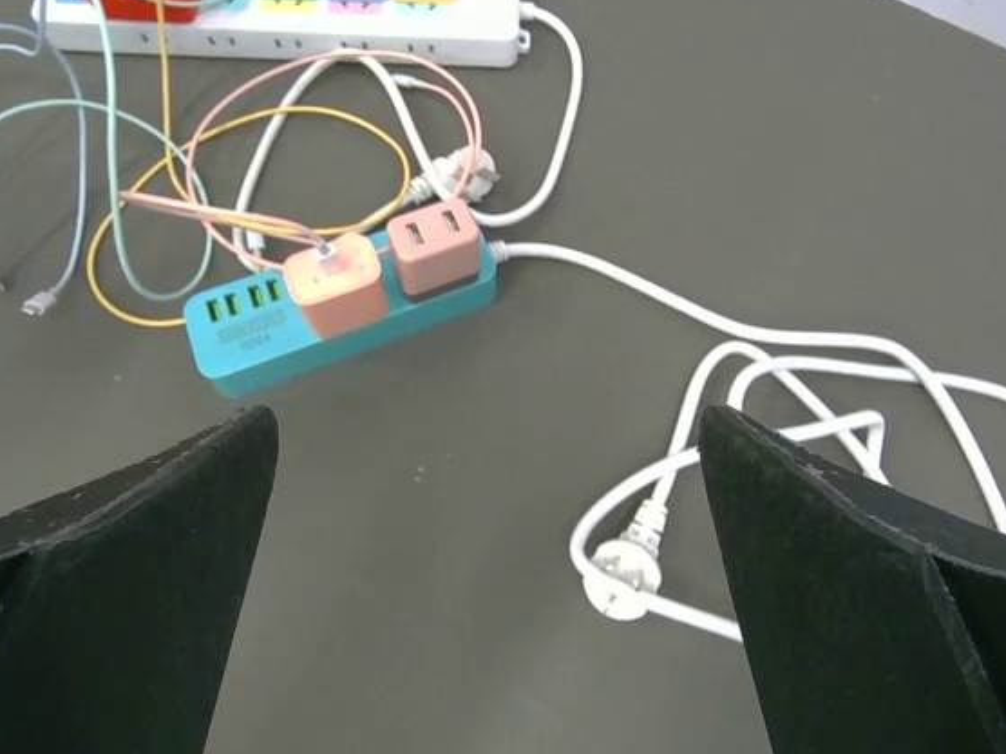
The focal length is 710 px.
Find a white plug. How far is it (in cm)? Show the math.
Pixel: (626, 557)
Edge pixels: (603, 612), (663, 507)
Span in the image = √((663 − 603)² + (612 − 507)²) = 121 px
Actual span ≈ 5.8 cm
Depth = focal length × actual span / span in the image = 710 × 5.8 / 121 = 34.0 cm
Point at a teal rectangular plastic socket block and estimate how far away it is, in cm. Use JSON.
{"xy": [254, 340], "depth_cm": 35.2}
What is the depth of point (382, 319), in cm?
35.7
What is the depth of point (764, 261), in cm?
41.6
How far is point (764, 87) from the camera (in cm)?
46.7
